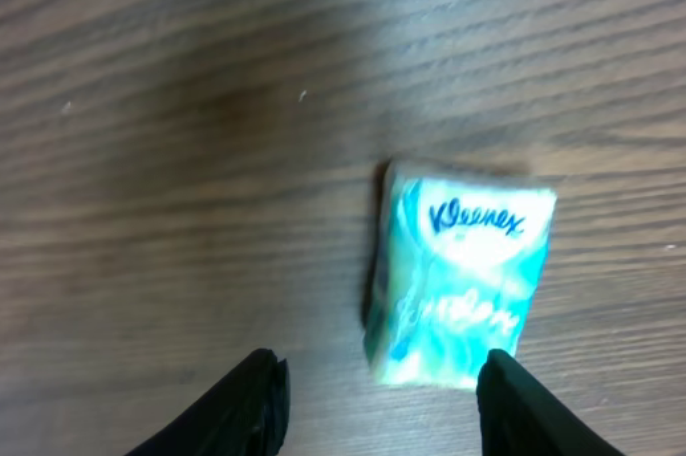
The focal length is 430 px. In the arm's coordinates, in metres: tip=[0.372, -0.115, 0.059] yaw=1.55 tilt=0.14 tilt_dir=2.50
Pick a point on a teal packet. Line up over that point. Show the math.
Teal packet: pixel (463, 219)
Spot straight below the gripper: (352, 249)
Offset right in the image ≈ 0.032 m
Offset up in the image ≈ 0.023 m
Image right, in the arm's axes = (cos(yaw), sin(yaw)) = (cos(1.55), sin(1.55)) = (0.021, 1.000)
Image up, in the arm's axes = (-sin(yaw), cos(yaw)) = (-1.000, 0.021)
Move = offset right * image right + offset up * image up = 0.032 * (0.021, 1.000) + 0.023 * (-1.000, 0.021) = (-0.022, 0.032) m
New position = tip + move = (0.372, -0.115) + (-0.022, 0.032) = (0.350, -0.083) m
Length of the move = sqrt((-0.022)^2 + 0.032^2) = 0.039 m
Lined up before moving (within 0.02 m)? 0.039 >= 0.02, so no
